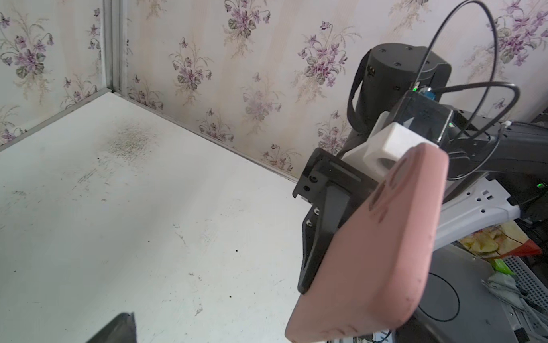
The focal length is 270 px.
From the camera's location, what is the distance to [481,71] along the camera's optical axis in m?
0.611

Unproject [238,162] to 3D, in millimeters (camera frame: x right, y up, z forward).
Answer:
(-98, 24, 744)

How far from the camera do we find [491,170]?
33.3cm

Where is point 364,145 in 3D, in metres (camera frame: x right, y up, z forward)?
(0.067, 0.018, 0.202)

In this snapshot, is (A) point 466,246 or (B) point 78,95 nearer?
(B) point 78,95

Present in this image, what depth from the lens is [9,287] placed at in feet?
1.237

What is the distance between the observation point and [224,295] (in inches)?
19.01

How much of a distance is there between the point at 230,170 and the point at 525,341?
83.2 cm

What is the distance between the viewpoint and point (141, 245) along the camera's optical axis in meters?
0.489

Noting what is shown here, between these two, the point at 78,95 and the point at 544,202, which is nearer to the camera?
the point at 544,202

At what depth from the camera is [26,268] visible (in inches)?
15.75

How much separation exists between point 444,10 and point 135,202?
73.8cm

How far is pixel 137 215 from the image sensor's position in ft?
1.719

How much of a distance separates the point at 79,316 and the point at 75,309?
1.2 cm

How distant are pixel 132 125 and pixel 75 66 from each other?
18.8 centimetres

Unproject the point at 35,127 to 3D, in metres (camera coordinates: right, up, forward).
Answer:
(-0.535, 0.091, 0.592)

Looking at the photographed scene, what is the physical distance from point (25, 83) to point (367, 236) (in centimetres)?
74.1

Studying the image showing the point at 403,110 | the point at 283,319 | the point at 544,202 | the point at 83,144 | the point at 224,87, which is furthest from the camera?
the point at 224,87

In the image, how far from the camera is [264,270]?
0.547 m

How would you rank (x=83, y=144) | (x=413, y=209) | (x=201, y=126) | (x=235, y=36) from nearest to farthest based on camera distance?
(x=413, y=209) < (x=83, y=144) < (x=235, y=36) < (x=201, y=126)

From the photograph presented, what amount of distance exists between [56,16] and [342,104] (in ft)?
2.239

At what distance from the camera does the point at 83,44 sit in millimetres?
659

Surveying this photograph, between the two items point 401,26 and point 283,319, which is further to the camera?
point 401,26
